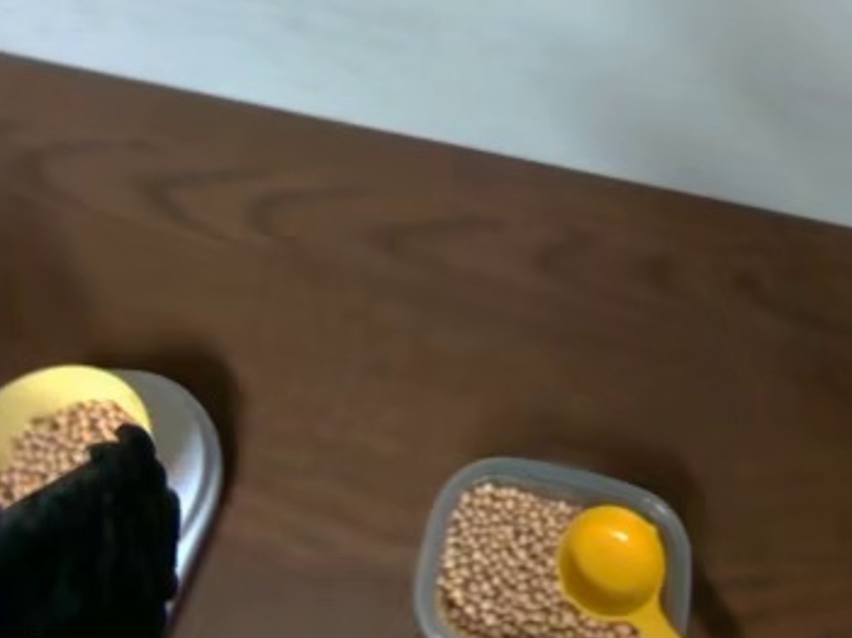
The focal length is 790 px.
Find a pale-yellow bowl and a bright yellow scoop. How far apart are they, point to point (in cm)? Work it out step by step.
Pale-yellow bowl: pixel (66, 385), depth: about 50.2 cm
Bright yellow scoop: pixel (612, 546), depth: about 49.5 cm
Difference across the image: about 36.2 cm
Depth difference = 50.2 - 49.5 = 0.7 cm
Distance = sqrt(difference across the image^2 + depth difference^2) = sqrt(36.2^2 + 0.7^2) = 36.2 cm
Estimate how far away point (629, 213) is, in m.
0.692
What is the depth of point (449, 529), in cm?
48.9
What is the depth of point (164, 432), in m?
0.521
